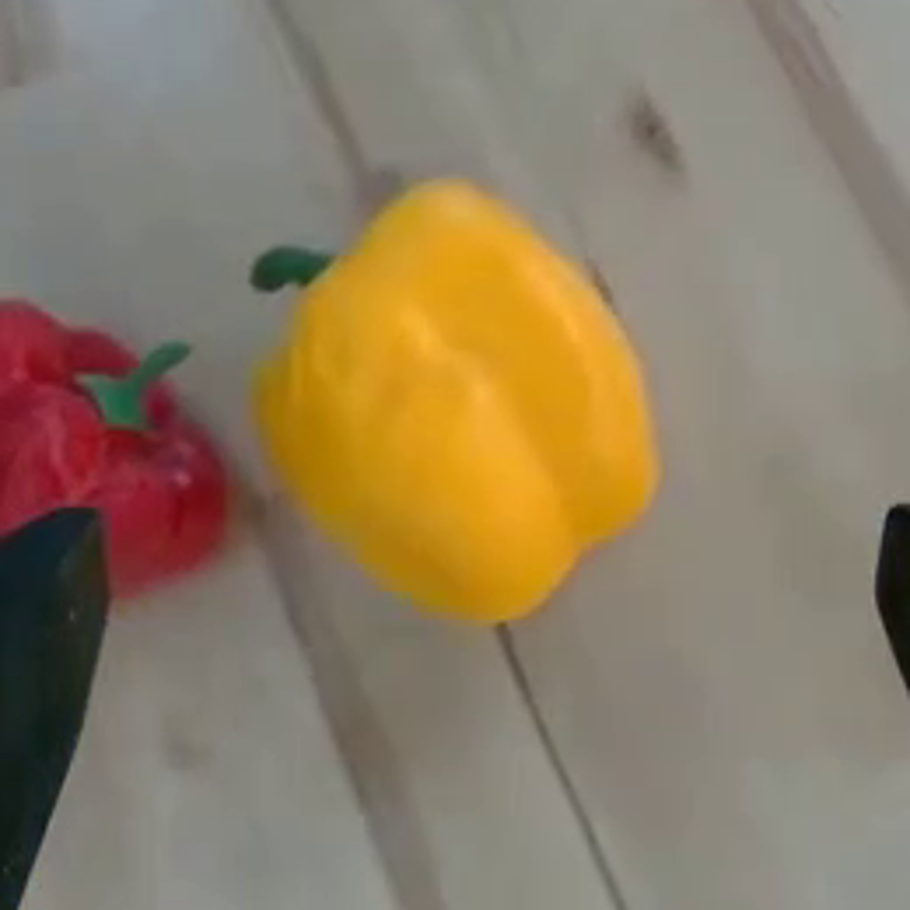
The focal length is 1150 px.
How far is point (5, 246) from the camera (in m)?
0.29
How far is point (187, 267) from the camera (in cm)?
28.8
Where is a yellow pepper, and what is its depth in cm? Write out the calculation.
Pixel: (456, 400)
Endpoints: (328, 264), (590, 551)
Size in pixels = √((590 - 328)² + (551 - 264)²) = 389 px
Physical size ≈ 7.2 cm
Distance from the camera = focal length × physical size / size in pixels = 1150 × 7.2 / 389 = 21.3 cm
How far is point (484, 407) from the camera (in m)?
0.20
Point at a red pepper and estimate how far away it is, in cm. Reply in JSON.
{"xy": [15, 453], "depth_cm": 22.0}
